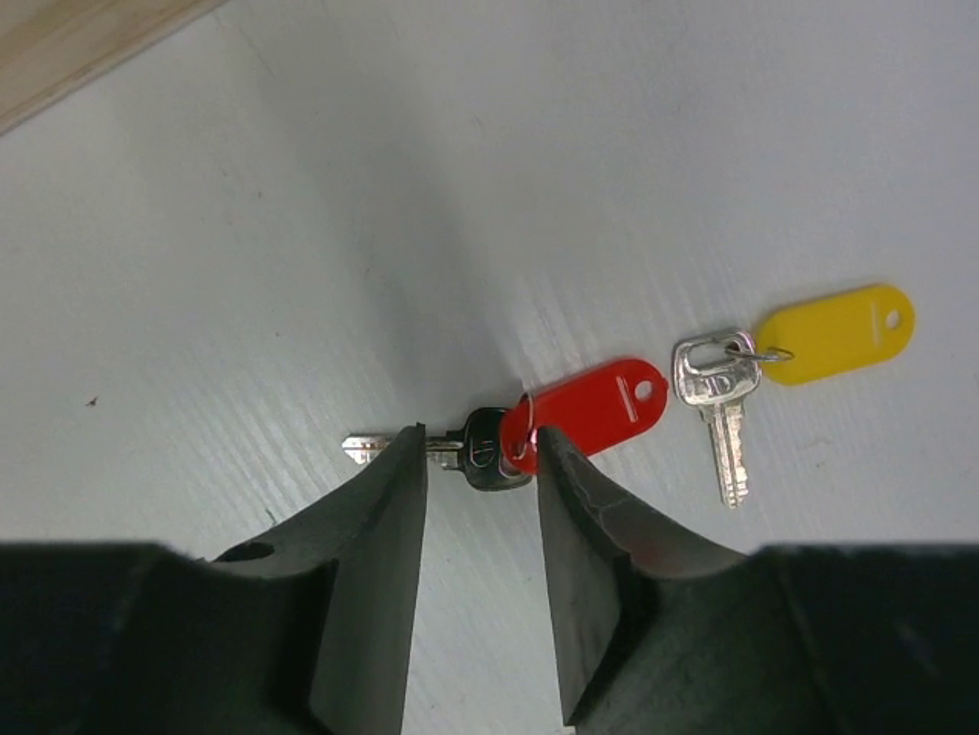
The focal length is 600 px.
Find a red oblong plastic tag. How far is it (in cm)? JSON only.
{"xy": [603, 406], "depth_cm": 16.5}
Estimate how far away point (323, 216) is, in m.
0.153
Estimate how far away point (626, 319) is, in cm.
16.5
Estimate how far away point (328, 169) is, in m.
0.151
